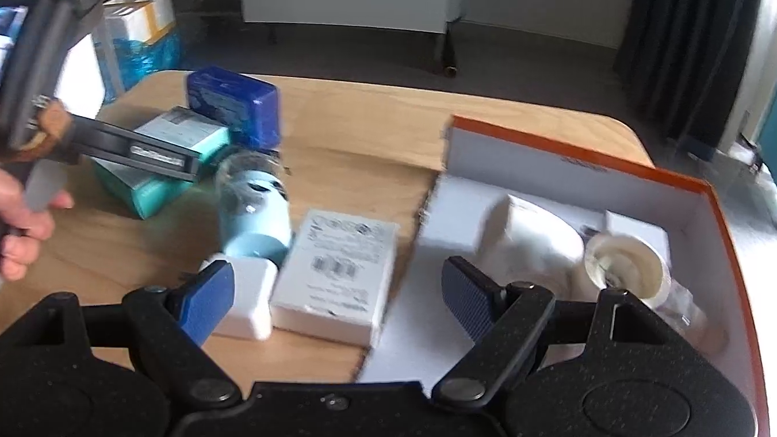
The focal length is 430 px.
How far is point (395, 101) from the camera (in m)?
0.434
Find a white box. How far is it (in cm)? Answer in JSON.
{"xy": [335, 278], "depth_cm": 22.6}
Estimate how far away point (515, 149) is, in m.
0.304
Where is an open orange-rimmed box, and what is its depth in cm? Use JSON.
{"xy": [588, 163], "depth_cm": 28.3}
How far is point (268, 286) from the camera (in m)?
0.220
